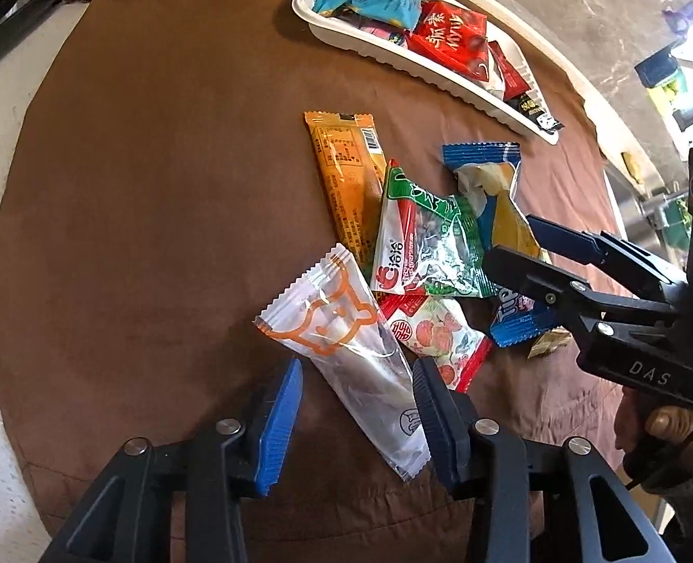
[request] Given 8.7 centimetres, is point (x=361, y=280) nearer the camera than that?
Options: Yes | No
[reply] No
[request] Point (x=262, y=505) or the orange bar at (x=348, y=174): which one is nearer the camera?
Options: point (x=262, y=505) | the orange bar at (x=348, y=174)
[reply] point (x=262, y=505)
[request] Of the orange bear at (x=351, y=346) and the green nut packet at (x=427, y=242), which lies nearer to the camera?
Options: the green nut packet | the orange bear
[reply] the orange bear
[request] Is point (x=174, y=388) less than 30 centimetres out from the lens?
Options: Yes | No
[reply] Yes
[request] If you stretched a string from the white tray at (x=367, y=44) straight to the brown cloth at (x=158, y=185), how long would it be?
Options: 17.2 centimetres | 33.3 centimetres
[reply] 17.2 centimetres
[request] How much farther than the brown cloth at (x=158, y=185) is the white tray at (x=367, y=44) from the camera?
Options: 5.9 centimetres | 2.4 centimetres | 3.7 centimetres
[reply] 5.9 centimetres
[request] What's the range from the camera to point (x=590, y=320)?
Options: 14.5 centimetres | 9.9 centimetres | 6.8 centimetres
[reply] 9.9 centimetres
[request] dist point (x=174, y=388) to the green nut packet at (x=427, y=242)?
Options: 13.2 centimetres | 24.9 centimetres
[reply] 13.2 centimetres
